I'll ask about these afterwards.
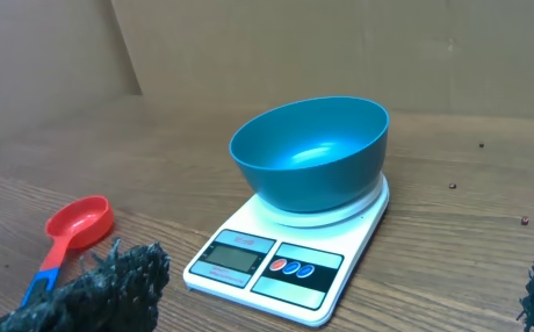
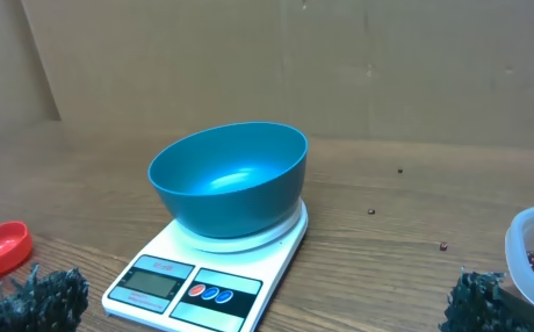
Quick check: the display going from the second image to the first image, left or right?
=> Right.
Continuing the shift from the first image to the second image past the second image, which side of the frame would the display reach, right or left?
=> Left.
